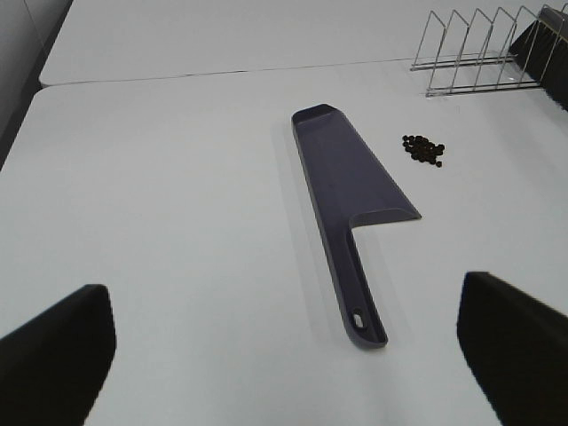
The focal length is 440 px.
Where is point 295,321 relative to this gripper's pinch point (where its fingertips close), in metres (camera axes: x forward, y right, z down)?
(0.269, 0.011, 0.082)

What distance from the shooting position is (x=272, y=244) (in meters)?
0.448

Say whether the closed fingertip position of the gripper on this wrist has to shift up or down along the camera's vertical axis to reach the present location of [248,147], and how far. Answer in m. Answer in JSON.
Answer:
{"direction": "up", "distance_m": 0.089}

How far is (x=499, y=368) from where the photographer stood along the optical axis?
103 millimetres

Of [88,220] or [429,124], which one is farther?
[429,124]

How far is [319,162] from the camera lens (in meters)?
0.523

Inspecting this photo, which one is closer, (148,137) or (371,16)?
(148,137)

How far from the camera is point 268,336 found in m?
0.380

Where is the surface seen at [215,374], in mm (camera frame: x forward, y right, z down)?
(358, -54, 147)

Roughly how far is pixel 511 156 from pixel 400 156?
0.438ft

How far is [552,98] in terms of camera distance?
617 mm

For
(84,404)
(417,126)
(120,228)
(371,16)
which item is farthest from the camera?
(371,16)

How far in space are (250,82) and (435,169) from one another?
29.2 centimetres

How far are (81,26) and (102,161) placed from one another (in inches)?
14.30

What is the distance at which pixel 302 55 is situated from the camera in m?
0.697

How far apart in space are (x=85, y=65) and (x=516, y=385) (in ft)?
2.357

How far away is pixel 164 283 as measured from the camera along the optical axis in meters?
0.416

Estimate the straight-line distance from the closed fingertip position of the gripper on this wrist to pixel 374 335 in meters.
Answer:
0.275

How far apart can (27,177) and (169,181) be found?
163 millimetres

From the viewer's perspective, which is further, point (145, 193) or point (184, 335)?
point (145, 193)

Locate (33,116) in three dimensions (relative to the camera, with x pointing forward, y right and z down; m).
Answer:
(0.589, -0.332, -0.103)

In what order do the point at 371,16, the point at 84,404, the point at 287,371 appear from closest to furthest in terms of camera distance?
the point at 84,404, the point at 287,371, the point at 371,16

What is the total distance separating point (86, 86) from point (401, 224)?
1.579 feet

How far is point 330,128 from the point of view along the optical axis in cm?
56.7

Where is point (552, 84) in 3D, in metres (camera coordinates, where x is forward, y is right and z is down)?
(0.611, 0.373, -0.151)

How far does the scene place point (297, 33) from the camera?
0.746 metres

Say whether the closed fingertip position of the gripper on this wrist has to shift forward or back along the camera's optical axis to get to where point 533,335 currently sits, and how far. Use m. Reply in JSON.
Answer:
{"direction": "back", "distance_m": 0.031}
